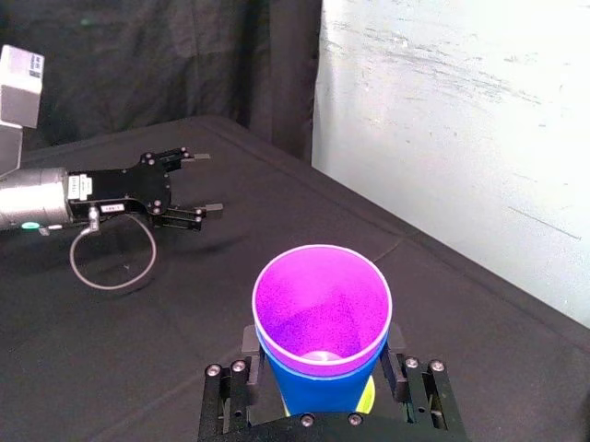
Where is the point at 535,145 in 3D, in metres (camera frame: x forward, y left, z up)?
(0.601, -0.395, 0.137)

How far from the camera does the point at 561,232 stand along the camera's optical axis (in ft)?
2.017

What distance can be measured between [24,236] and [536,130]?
78.4cm

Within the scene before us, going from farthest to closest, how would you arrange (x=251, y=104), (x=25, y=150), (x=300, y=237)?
(x=251, y=104) → (x=25, y=150) → (x=300, y=237)

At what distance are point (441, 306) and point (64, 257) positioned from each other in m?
0.457

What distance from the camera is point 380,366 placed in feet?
1.132

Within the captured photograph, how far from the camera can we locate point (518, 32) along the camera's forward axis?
1.862 ft

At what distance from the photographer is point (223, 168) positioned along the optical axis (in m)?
0.644

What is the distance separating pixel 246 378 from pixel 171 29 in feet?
2.376

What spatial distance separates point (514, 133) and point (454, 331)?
0.417 m

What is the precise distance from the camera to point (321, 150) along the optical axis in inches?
41.34

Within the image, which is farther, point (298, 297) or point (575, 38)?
point (575, 38)

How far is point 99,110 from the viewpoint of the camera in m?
0.708

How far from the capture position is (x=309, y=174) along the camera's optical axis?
642 mm

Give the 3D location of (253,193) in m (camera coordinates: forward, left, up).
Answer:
(0.584, 0.072, 0.053)

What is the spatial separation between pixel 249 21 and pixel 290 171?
35.2 centimetres

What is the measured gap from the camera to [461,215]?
758mm

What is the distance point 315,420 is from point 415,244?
41.1 cm

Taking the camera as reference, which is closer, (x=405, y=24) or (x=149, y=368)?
(x=149, y=368)

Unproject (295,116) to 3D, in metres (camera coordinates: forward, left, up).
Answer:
(0.861, 0.008, 0.262)

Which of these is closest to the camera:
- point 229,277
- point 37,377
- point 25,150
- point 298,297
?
point 298,297

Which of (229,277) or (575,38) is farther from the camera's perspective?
(575,38)

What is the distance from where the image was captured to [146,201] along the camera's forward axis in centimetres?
37.0
